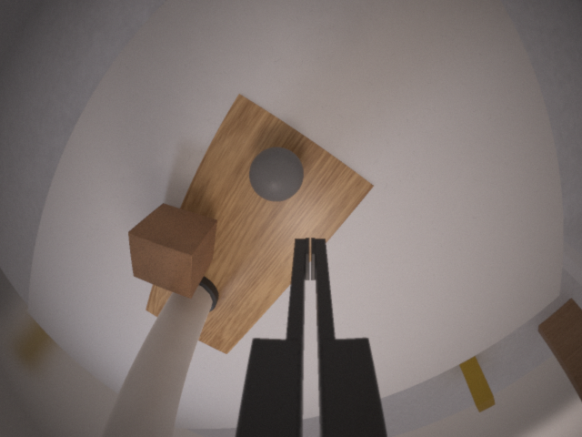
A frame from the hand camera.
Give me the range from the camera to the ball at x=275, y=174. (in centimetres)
Around 27.4 centimetres.
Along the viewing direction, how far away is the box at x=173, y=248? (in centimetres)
Roughly 29.1 centimetres.
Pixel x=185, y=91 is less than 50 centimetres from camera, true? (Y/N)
Y.
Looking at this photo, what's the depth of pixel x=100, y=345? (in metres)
0.652 metres, roughly.
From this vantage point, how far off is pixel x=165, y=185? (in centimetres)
Approximately 36.4 centimetres.
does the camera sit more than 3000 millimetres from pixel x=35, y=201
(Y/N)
N.
